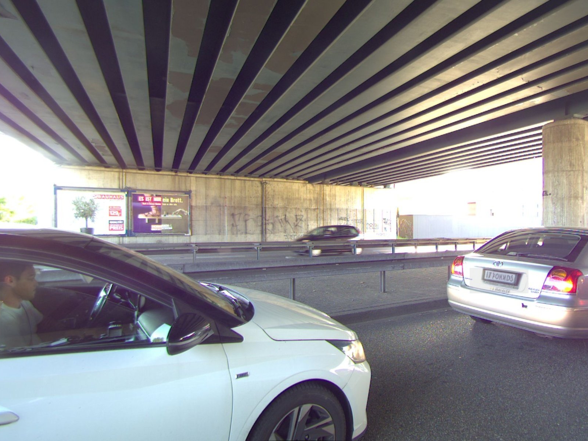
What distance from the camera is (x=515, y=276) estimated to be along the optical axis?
4.09 metres

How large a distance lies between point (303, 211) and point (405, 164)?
29.9ft

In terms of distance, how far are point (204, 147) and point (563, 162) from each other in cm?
1531

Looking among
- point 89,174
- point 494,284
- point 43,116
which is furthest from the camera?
point 89,174

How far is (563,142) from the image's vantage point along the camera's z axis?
11.9 m

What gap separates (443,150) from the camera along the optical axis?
19.4 m

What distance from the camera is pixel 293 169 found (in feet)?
94.1

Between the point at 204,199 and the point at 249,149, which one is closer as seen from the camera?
the point at 249,149

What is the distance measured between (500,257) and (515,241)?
437mm

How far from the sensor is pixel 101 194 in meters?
22.5

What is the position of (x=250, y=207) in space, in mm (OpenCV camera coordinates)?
(-3246, -931, 27248)

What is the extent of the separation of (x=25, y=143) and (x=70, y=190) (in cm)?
428

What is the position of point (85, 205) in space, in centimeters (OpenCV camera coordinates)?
(-1247, -83, 2211)

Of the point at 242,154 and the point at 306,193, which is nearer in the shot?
the point at 242,154

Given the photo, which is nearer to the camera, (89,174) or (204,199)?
(89,174)

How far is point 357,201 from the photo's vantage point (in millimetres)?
32075

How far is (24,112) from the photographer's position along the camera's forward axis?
14.2 meters

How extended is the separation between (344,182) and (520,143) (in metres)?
15.8

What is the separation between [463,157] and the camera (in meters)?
21.7

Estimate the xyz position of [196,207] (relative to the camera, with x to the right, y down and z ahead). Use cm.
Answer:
(-675, -87, 2534)

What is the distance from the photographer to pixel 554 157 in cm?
1202

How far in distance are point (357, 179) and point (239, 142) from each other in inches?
723

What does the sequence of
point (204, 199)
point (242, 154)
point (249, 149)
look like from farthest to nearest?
point (204, 199)
point (242, 154)
point (249, 149)
